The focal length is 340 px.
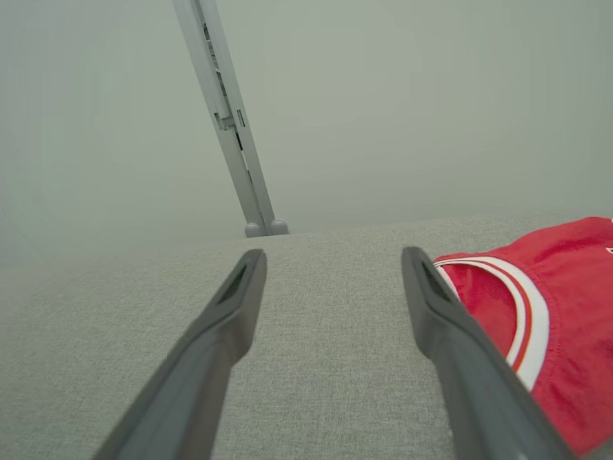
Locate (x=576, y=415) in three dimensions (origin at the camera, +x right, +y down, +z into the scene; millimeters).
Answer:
(127, 88, 151)

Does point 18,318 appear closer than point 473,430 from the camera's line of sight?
No

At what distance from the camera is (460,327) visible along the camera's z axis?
0.075 meters

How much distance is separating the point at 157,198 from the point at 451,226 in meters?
0.714

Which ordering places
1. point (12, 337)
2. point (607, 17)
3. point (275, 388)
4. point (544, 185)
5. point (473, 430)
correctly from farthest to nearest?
point (544, 185)
point (607, 17)
point (12, 337)
point (275, 388)
point (473, 430)

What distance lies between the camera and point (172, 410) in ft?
0.207

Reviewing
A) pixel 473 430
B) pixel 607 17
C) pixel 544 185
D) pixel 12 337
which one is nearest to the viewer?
pixel 473 430

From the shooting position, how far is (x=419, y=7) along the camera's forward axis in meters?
0.594

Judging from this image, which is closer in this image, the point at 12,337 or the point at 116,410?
the point at 116,410

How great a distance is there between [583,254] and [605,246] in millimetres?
25

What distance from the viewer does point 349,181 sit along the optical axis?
772 mm

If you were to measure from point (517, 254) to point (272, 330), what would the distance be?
20.9 centimetres

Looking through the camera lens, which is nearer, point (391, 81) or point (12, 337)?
point (12, 337)

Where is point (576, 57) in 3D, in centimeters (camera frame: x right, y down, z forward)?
(49.8, -31.9, 59.0)

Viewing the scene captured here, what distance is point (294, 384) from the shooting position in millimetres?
252

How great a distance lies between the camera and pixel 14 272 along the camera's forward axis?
0.573 metres

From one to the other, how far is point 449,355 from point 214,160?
78.8cm

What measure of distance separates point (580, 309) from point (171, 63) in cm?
78.2

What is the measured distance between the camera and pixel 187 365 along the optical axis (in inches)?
2.83

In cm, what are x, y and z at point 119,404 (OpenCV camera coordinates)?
(-14.6, 13.7, 26.8)

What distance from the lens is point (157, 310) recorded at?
1.210ft

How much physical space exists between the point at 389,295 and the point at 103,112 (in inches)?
30.60

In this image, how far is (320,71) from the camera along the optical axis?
26.37 inches
